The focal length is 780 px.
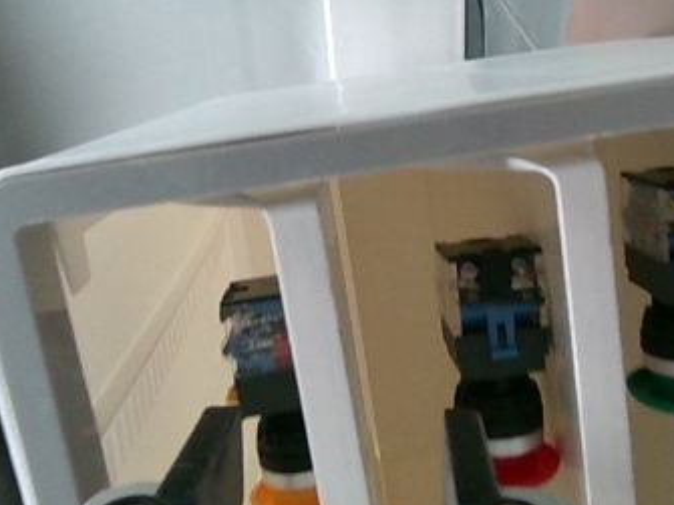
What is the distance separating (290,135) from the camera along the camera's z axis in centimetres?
16.5

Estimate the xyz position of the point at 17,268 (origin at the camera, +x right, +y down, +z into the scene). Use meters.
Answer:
(-0.068, 0.003, 0.172)

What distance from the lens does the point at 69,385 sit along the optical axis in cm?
18.9

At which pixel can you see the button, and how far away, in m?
(264, 341), 0.248 m

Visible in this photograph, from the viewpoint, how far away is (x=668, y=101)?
16.6 centimetres

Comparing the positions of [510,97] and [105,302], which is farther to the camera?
[105,302]

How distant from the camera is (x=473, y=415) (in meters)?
0.158

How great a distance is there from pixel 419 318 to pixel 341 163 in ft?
0.384

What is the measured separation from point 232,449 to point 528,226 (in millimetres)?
128

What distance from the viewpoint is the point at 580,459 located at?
0.202 m

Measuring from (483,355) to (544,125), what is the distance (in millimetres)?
97

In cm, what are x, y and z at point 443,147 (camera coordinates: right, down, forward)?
(2.3, -2.3, 16.7)

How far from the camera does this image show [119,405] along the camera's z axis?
22.6 centimetres

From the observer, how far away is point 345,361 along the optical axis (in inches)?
7.33

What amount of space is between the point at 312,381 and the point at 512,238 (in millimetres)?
95

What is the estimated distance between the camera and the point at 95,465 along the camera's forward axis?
0.199 meters

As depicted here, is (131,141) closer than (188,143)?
No

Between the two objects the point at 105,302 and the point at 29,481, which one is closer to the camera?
the point at 29,481
